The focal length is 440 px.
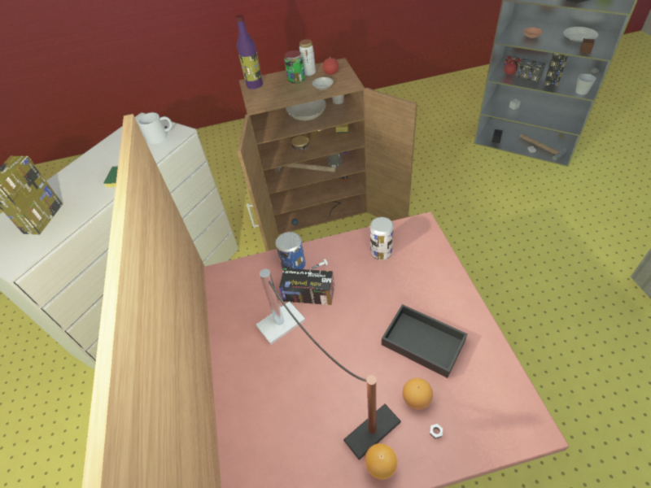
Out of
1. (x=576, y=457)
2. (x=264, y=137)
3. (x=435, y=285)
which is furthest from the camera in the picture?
(x=264, y=137)

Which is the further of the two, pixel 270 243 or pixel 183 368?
pixel 270 243

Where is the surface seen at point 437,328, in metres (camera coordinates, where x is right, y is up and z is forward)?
(0.289, -0.218, 1.141)

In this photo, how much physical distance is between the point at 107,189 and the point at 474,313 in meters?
1.330

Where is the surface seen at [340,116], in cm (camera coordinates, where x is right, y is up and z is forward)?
(7.0, 59.4, 206.0)

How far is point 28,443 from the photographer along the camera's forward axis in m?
1.790

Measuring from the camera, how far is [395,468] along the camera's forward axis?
90.2cm

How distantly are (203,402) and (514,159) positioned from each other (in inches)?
93.73

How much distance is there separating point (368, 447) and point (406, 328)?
0.319 meters

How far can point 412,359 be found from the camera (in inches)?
43.01

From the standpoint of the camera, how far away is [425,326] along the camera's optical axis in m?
1.153

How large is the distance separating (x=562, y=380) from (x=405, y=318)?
101.2 centimetres

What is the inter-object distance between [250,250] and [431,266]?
130.6 centimetres

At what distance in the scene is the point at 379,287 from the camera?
1.250 m

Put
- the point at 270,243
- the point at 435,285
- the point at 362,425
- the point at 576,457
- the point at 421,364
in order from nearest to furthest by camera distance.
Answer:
the point at 362,425, the point at 421,364, the point at 435,285, the point at 576,457, the point at 270,243

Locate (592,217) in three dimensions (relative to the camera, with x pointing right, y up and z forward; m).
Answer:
(1.399, 0.139, 2.319)

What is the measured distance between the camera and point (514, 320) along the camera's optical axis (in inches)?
77.41

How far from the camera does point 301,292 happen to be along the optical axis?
1.197 meters

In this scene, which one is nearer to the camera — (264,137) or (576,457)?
(576,457)

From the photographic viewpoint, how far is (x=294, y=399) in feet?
3.471

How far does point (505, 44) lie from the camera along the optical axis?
2301 mm

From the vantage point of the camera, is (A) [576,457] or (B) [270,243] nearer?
(A) [576,457]

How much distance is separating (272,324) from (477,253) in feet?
4.577
